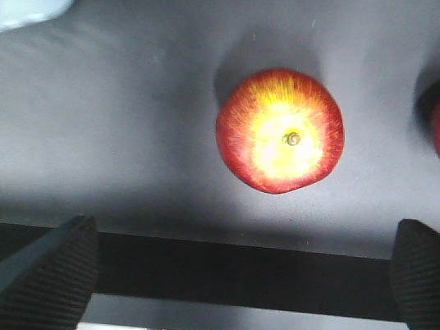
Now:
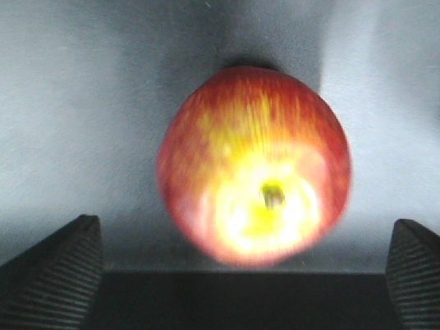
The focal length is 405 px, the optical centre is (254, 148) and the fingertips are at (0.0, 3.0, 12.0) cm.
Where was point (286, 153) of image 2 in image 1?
[303, 109]
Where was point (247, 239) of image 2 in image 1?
[274, 166]
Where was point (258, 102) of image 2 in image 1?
[286, 78]
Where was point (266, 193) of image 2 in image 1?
[288, 134]
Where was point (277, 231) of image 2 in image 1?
[293, 163]
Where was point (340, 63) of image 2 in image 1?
[338, 81]
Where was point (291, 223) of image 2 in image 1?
[303, 158]
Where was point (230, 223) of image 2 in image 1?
[264, 154]
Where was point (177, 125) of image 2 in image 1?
[233, 95]
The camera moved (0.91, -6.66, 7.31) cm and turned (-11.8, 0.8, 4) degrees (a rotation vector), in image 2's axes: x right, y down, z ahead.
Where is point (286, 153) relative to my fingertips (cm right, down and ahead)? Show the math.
Same point in image 1: (303, 109)
Lens distortion: small
Without the rotation = (303, 109) rotated by (11.8, -0.8, -4) degrees = (293, 19)
Shift in y = 19 - 153 = -134 px
Pixels from centre = 19 - 148 = -129 px
Depth = (focal length * move down - pixels from centre * move ahead) / shift = (405 * (-6.66) - (-129) * 7.31) / (-134) = (-2697.3 - (-942.99)) / (-134) = -1754.31 / (-134) = 13.1 cm
Right of the camera = (x - centre x) * depth / focal length = (286 - 254) * 13.1 / 405 = 1.0 cm
Down from the camera = (y - centre y) * depth / focal length = (153 - 148) * 13.1 / 405 = 0.2 cm
Offset = (right, down, depth) - fingertips = (1.0, 0.2, 13.1) - (0.0, 3.0, 12.0) = (1.0, -2.8, 1.1) cm
Between the fingers? no
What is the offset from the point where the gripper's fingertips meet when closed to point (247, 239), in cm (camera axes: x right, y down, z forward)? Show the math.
Same point in image 1: (274, 166)
Lens distortion: small
Without the rotation = (274, 166) rotated by (11.8, -0.8, -4) degrees = (267, 81)
Shift in y = 81 - 239 = -158 px
Pixels from centre = 81 - 148 = -67 px
Depth = (focal length * move down - pixels from centre * move ahead) / shift = (405 * (-6.66) - (-67) * 7.31) / (-158) = (-2697.3 - (-489.77)) / (-158) = -2207.53 / (-158) = 14.0 cm
Right of the camera = (x - centre x) * depth / focal length = (247 - 254) * 14.0 / 405 = -0.2 cm
Down from the camera = (y - centre y) * depth / focal length = (239 - 148) * 14.0 / 405 = 3.1 cm
Offset = (right, down, depth) - fingertips = (-0.2, 3.1, 14.0) - (0.0, 3.0, 12.0) = (-0.2, 0.1, 2.0) cm
Between the fingers? no
